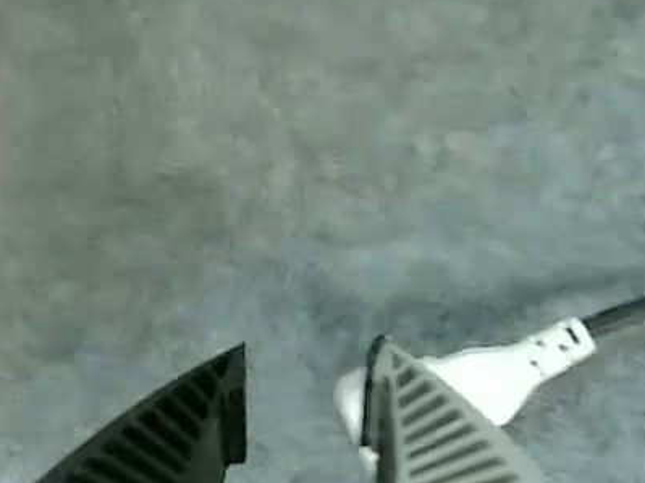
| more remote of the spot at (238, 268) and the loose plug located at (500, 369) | the spot at (238, 268) |
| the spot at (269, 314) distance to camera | 227 mm |
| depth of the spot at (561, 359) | 185 mm |
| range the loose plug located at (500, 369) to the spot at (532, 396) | 22 mm |
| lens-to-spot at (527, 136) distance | 200 mm |
